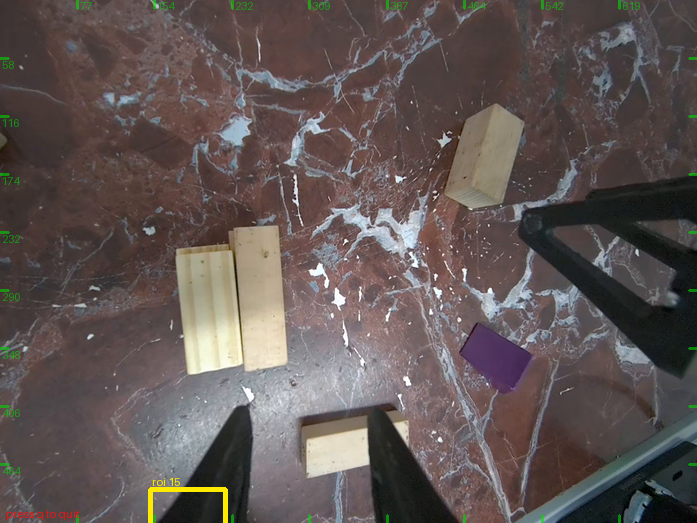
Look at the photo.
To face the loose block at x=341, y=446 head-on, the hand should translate 20 mm right and 108 mm down.
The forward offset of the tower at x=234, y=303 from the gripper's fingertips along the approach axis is 76 mm.
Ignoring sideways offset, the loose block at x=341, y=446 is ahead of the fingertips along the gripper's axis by 63 mm.
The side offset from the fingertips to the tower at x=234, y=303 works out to 42 mm left.
